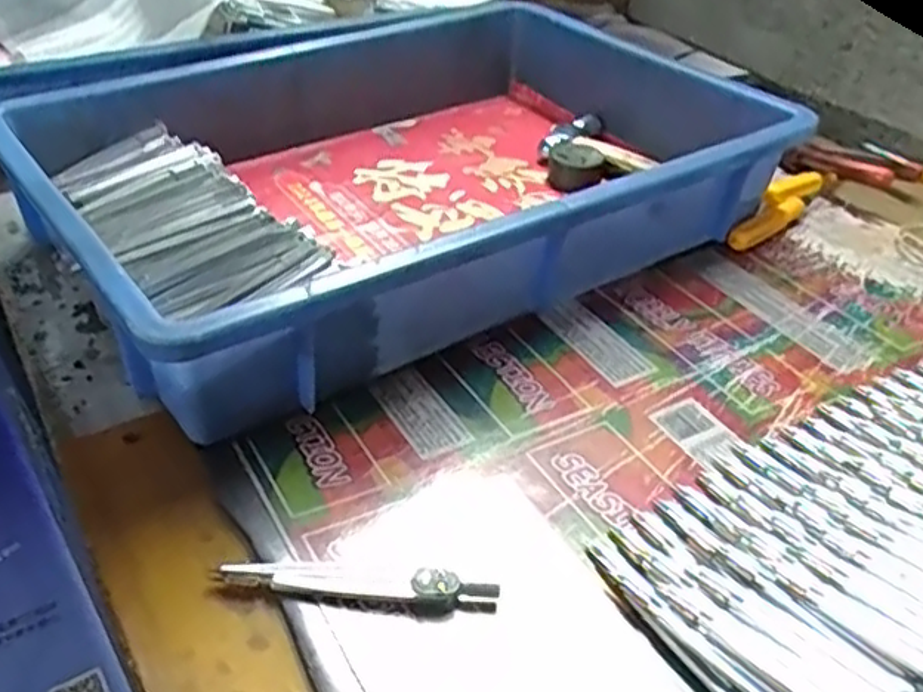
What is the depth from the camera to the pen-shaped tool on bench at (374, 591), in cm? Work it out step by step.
Opposite edges: (213, 580), (500, 594)
True span parallel to the image plane: about 11.3 cm
Span in pixels = sqrt((500 - 213)^2 + (594 - 580)^2) = 287 px
Focal length: about 850 px
Depth = focal length * true span / span in pixels = 850 * 11.3 / 287 = 33.5 cm
